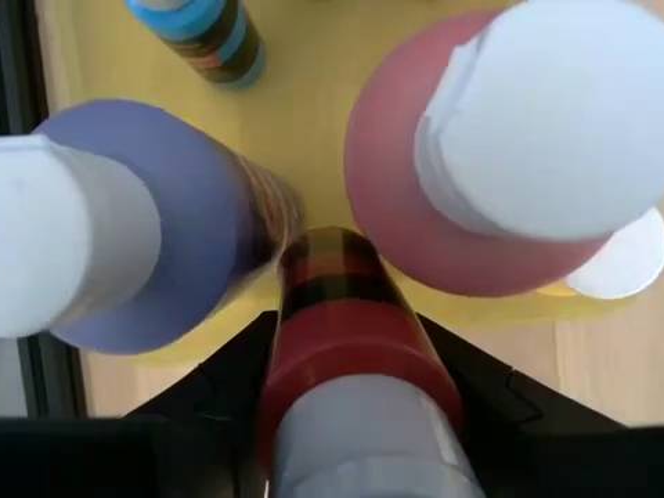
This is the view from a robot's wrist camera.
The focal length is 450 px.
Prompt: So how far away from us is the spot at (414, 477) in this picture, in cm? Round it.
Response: Looks like 5 centimetres.

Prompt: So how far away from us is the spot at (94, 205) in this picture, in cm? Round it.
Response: Looks like 6 centimetres.

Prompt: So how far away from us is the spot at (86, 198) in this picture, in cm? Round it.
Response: Looks like 6 centimetres.

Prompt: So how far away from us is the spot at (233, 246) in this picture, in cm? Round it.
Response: Looks like 8 centimetres.

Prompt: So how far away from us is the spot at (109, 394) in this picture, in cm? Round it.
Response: Looks like 23 centimetres.

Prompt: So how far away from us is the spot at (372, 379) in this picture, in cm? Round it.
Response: Looks like 6 centimetres.

